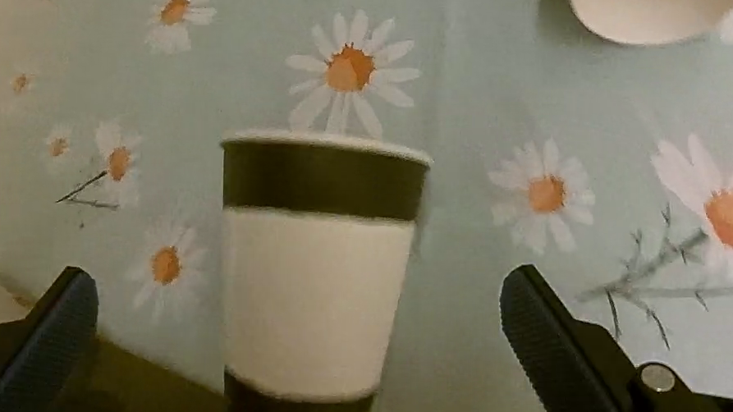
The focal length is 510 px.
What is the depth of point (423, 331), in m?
0.175
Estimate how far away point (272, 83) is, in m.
0.246
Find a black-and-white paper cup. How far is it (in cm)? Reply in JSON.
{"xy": [322, 213], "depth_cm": 14.2}
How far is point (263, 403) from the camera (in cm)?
14.3
